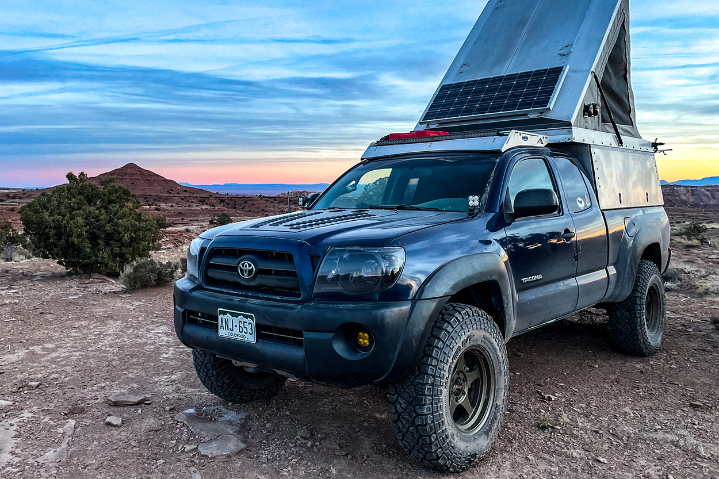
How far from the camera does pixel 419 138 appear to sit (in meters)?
5.18

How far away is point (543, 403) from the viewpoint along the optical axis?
15.1ft

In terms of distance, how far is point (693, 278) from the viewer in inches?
418

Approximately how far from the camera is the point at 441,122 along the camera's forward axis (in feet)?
22.6

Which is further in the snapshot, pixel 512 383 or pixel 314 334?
pixel 512 383

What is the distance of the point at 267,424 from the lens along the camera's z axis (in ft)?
13.8

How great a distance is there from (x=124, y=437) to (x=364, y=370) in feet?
6.41

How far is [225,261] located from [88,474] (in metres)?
1.53

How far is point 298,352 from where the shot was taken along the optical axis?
3277 mm

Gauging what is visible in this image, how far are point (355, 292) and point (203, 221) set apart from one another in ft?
117

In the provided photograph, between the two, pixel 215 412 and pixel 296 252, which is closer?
pixel 296 252

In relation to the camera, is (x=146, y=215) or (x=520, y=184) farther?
(x=146, y=215)

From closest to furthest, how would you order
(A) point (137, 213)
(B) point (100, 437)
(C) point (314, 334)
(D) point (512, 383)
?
1. (C) point (314, 334)
2. (B) point (100, 437)
3. (D) point (512, 383)
4. (A) point (137, 213)

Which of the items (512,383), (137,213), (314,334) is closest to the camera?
(314,334)

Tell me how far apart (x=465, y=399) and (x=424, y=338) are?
2.35ft

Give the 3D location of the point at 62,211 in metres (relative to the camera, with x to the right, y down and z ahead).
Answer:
(-5.99, -0.57, 11.45)

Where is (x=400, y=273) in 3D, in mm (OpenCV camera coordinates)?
(232, 194, 3242)

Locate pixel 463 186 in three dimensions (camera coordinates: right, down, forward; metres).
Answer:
(0.81, -0.41, 4.43)

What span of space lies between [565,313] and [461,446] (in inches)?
72.5

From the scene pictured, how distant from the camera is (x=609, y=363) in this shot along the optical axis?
18.7 feet

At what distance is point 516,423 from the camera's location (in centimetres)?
422

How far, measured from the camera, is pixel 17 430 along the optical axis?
4.09 m

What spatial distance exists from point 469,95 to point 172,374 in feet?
15.3
